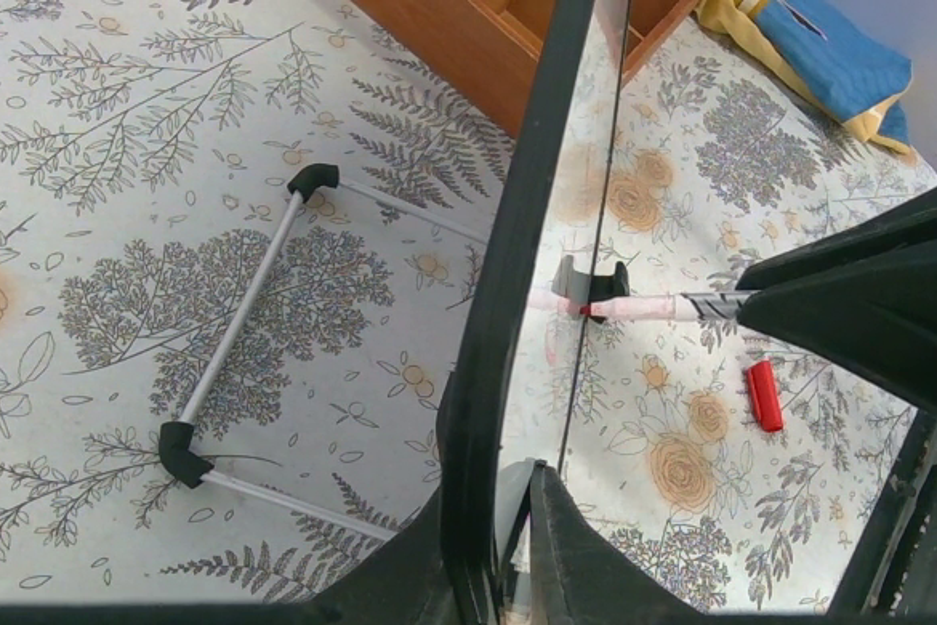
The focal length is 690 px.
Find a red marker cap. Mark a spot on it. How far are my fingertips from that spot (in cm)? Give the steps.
Where the fingertips would meet: pixel (503, 479), depth ≈ 14.9 cm
Red marker cap: pixel (764, 395), depth ≈ 38.9 cm
Ahead = object depth - fingertip depth = 38.9 - 14.9 = 24.0 cm
Right of the fingertips ≈ 14.4 cm
Down from the fingertips ≈ -1.7 cm
Distance = √(ahead² + right² + down²) = √(24.0² + 14.4² + (-1.7)²) = 28.0 cm
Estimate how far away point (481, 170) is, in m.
0.37
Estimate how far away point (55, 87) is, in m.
0.28
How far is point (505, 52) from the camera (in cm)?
35.7
